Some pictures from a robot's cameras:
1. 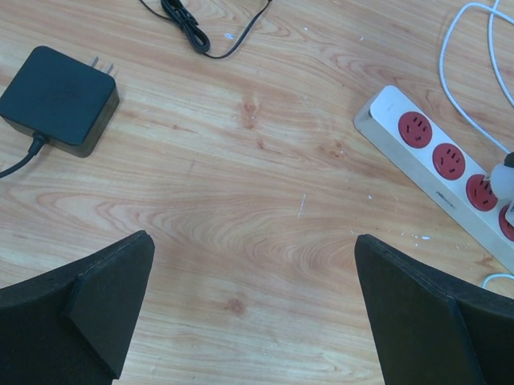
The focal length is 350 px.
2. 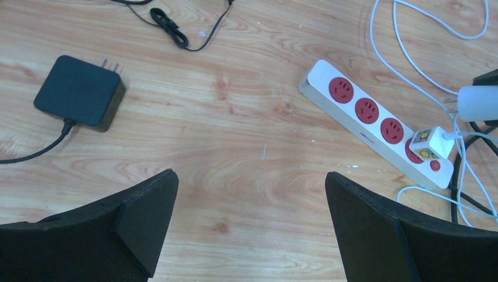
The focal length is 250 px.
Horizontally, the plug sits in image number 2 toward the left.
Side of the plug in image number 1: left.
